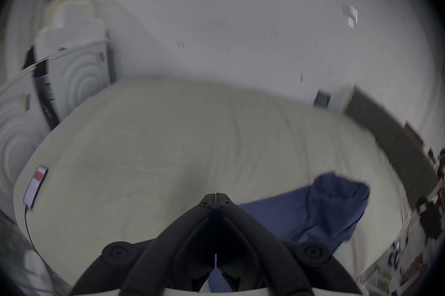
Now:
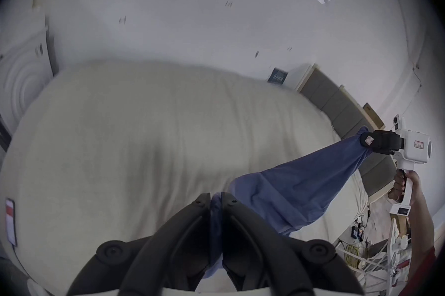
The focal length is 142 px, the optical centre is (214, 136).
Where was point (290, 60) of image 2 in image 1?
[332, 81]
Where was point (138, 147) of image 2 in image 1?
[203, 147]
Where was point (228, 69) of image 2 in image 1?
[277, 92]
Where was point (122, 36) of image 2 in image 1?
[179, 57]
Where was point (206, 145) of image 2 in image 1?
[267, 152]
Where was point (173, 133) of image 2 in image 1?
[236, 139]
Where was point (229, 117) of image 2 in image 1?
[285, 131]
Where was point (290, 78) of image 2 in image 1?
[334, 99]
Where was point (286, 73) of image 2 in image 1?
[329, 95]
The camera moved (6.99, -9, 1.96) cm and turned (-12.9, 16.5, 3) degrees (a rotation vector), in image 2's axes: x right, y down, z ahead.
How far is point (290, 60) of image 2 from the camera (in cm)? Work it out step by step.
In image 1: (332, 81)
Lens distortion: too large to triangulate
Depth by eye ≈ 103.2 cm
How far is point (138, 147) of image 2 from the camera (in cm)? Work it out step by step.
In image 1: (203, 147)
Lens distortion: too large to triangulate
Depth by eye ≈ 39.2 cm
